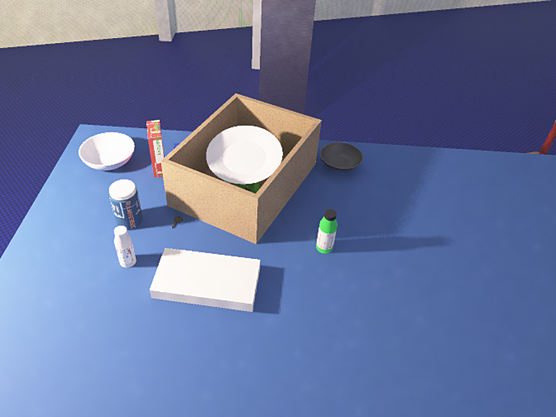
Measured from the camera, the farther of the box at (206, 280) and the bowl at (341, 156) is the bowl.
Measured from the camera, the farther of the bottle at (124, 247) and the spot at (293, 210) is the spot at (293, 210).
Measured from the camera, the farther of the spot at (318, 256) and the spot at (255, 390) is the spot at (318, 256).
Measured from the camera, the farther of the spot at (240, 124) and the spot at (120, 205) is the spot at (240, 124).
